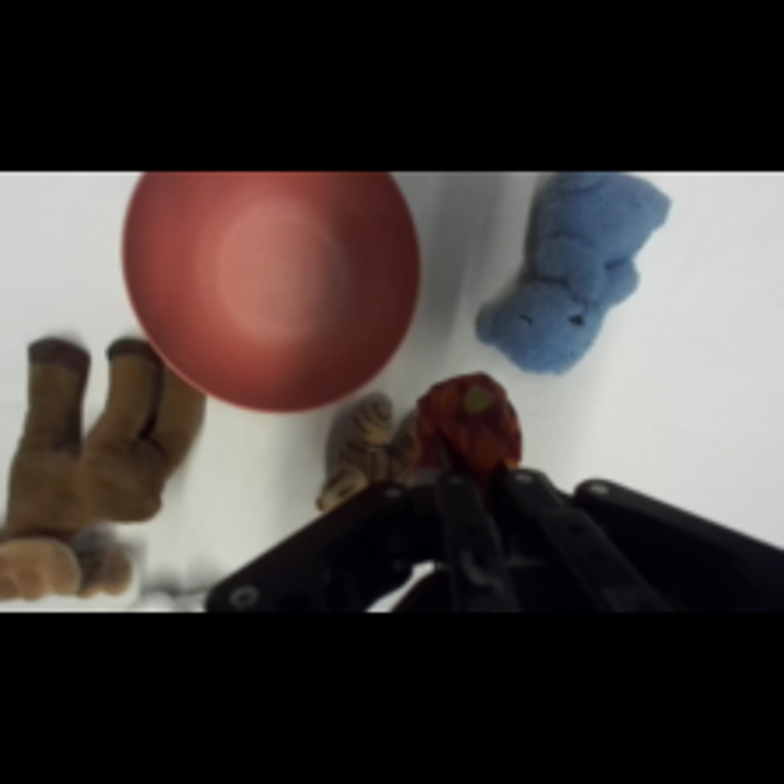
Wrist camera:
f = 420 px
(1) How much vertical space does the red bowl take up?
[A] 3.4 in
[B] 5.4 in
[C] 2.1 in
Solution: C
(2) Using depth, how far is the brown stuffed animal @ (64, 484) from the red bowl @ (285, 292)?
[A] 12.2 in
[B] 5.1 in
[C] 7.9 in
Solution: C
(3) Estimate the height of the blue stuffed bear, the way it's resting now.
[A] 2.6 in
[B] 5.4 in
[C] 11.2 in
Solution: A
